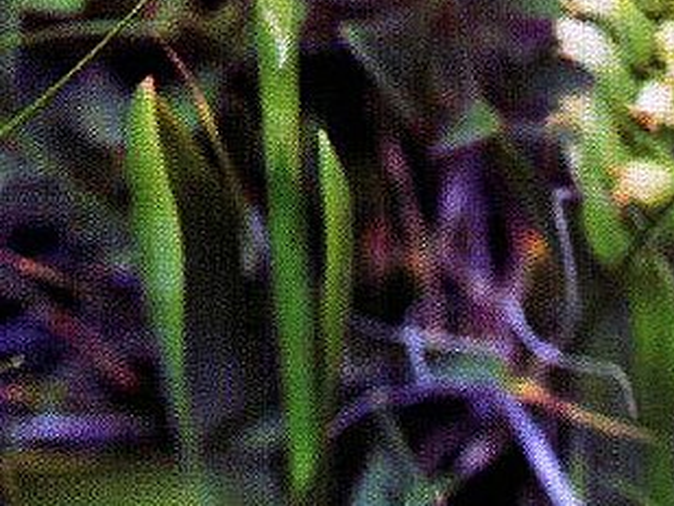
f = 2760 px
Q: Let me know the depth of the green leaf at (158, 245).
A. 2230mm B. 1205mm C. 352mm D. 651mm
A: C
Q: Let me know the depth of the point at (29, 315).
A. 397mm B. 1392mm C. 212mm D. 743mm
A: A
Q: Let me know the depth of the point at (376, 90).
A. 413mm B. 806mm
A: A
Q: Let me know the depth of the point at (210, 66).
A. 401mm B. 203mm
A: A
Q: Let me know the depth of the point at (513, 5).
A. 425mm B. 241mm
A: A
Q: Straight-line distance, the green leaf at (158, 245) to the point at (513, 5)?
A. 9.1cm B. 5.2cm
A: A
